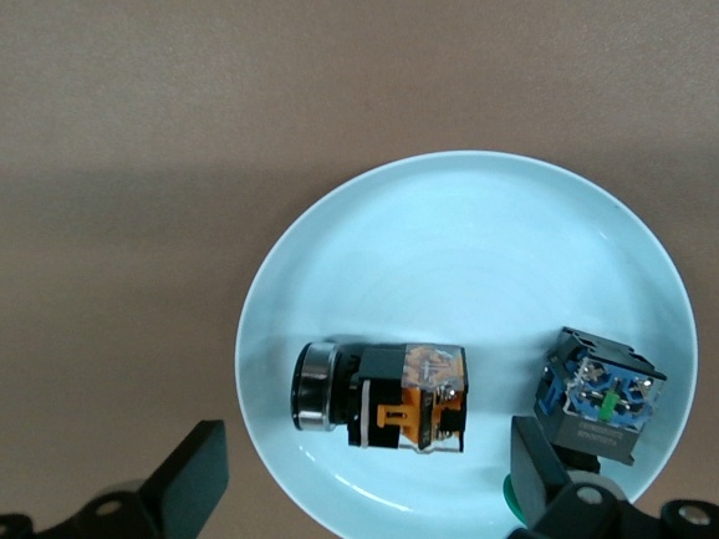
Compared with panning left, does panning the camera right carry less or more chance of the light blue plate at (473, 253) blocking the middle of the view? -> more
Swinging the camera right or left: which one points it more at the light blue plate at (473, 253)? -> right
